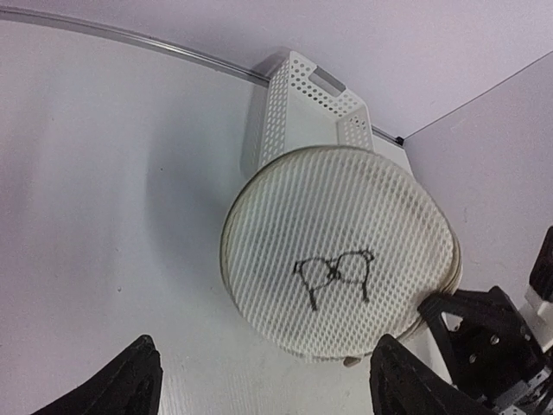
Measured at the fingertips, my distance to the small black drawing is 4.2 in.
